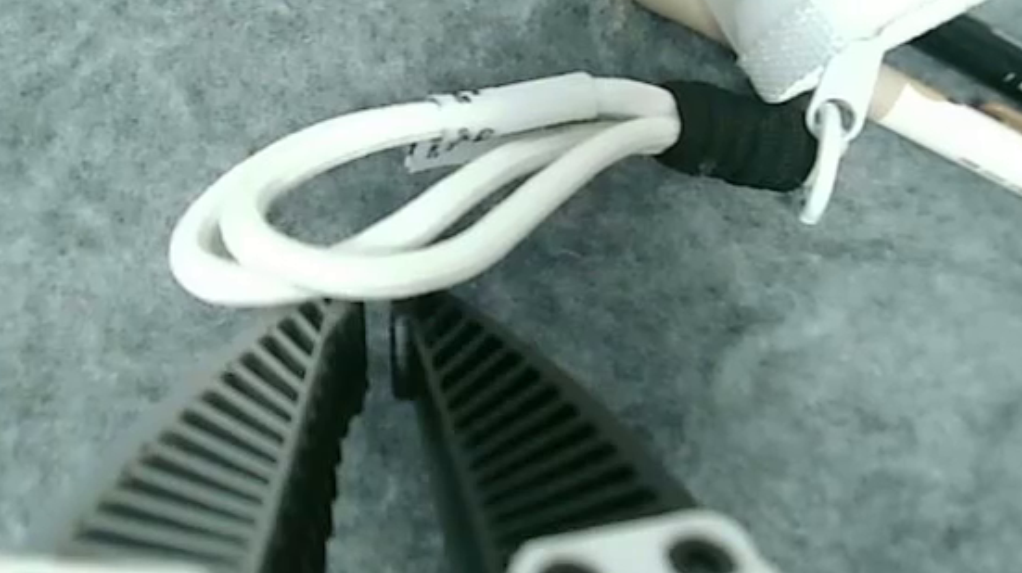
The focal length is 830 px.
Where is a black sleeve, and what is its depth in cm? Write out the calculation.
Location: (742, 136)
Endpoints: (732, 184), (742, 94)
Apparent size = √((742 − 732)² + (184 − 94)²) = 91 px
Actual size ≈ 1.5 cm
Depth = focal length × actual size ÷ apparent size = 830 × 1.5 ÷ 91 = 13.7 cm
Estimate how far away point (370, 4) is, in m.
0.154
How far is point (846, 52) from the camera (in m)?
0.135
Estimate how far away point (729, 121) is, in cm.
13.9
